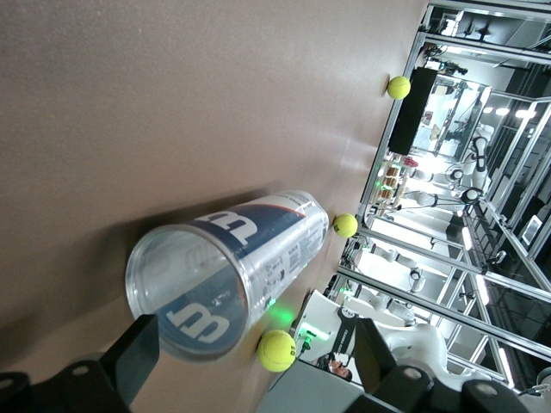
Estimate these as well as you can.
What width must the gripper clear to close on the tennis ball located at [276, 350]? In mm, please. 65 mm.
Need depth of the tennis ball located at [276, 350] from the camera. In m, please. 0.548 m.
